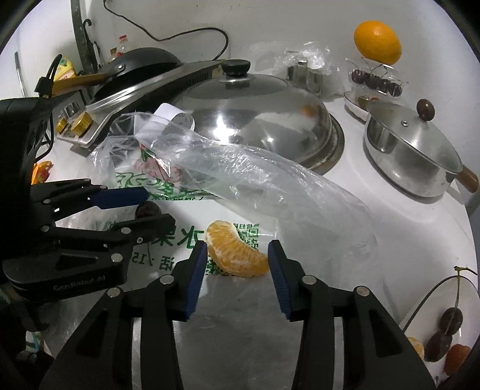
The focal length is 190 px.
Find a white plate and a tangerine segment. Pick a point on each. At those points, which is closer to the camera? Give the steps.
White plate: pixel (354, 109), depth ≈ 27.6 cm
Tangerine segment: pixel (230, 253), depth ≈ 12.1 cm
Depths: 12.1 < 27.6
Closer: tangerine segment
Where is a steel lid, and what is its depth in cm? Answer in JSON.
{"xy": [262, 111], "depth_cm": 19.5}
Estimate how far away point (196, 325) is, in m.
0.10
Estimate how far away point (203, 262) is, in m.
0.10
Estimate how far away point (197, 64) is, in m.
0.37
